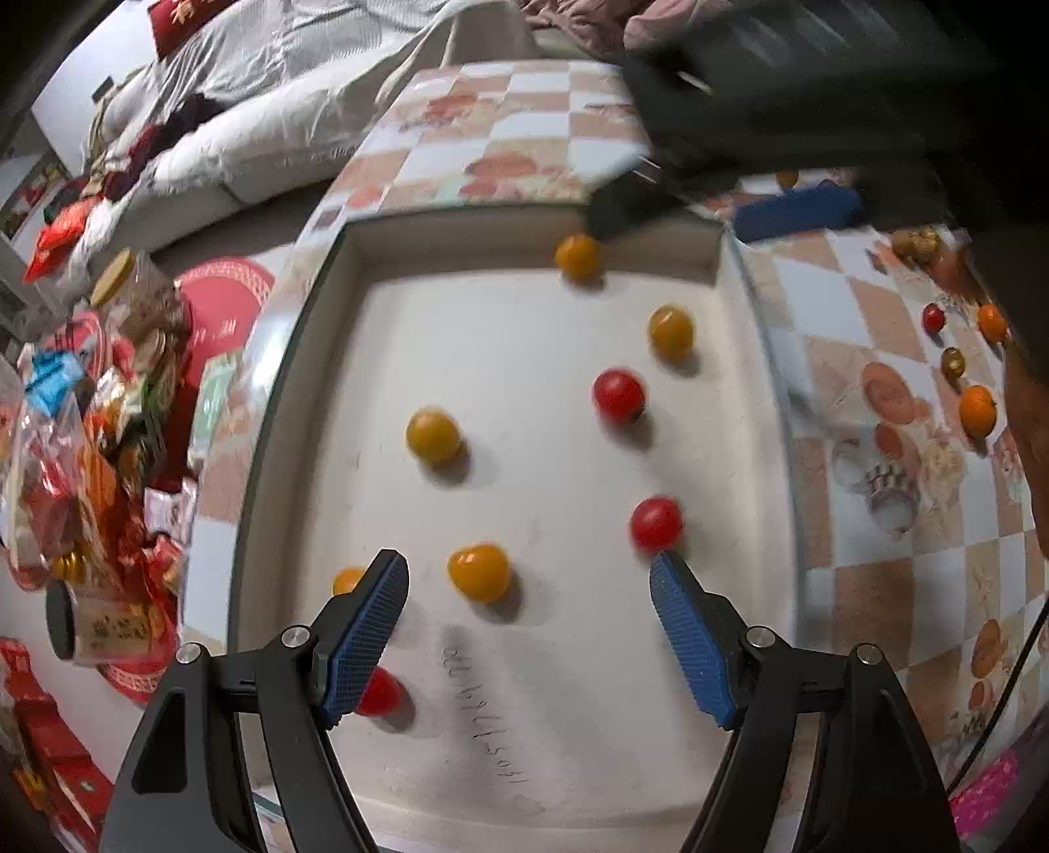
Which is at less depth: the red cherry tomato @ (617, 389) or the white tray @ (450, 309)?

I'd say the red cherry tomato.

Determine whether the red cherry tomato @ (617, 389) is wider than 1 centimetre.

Yes

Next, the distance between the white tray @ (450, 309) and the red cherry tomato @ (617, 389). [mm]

Close to 97 millimetres.

